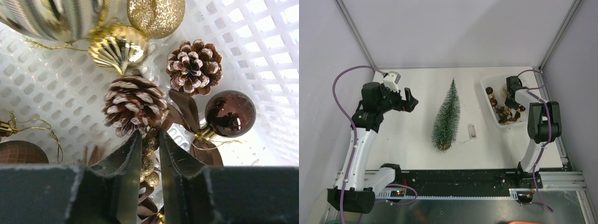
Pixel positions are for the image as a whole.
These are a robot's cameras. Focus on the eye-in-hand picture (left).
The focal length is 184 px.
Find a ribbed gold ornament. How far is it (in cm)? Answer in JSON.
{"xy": [117, 49], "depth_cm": 10.9}
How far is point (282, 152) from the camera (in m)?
0.167
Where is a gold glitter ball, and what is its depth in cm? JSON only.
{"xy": [155, 16], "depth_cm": 10.5}
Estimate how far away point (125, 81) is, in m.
0.118
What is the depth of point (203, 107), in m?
0.159
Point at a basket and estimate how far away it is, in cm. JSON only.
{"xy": [261, 42], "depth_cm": 10.1}
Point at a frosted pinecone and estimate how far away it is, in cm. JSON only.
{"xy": [133, 105], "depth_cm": 11.2}
